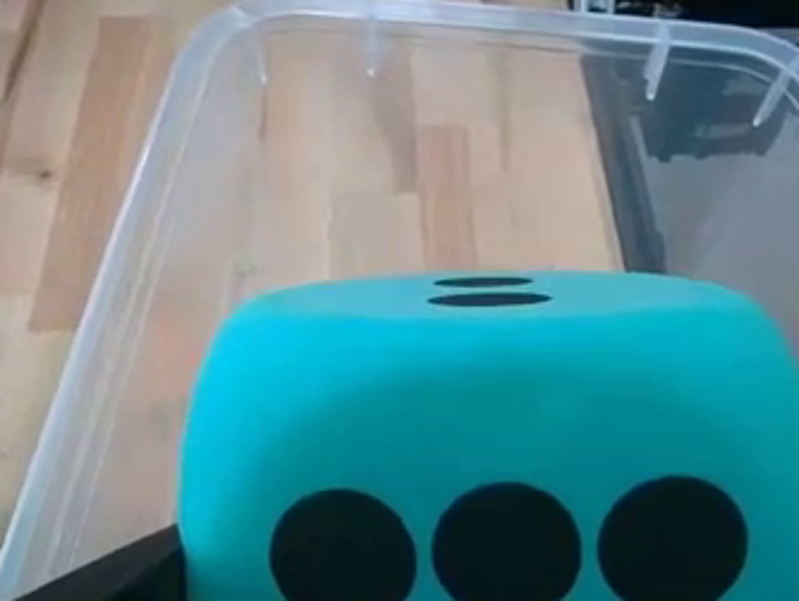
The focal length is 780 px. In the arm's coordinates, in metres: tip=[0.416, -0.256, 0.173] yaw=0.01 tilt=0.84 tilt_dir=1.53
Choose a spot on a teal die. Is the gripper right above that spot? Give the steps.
Teal die: pixel (508, 571)
Where the gripper would land: (499, 545)
Error right in the picture ≈ -0.002 m
Error up in the picture ≈ -0.010 m
Picture right, in the arm's axes = (cos(yaw), sin(yaw)) = (cos(0.01), sin(0.01)) = (1.000, 0.010)
Picture up, in the arm's axes = (-sin(yaw), cos(yaw)) = (-0.010, 1.000)
Move = error right × picture right + error up × picture up = -0.002 × (1.000, 0.010) + (-0.010) × (-0.010, 1.000) = (-0.002, -0.010) m
New position = tip + move = (0.416, -0.256) + (-0.002, -0.010) = (0.414, -0.266) m
Length of the move = √((-0.002)² + (-0.010)²) = 0.010 m
Lined up (within 0.02 m)? 0.010 < 0.02, so yes
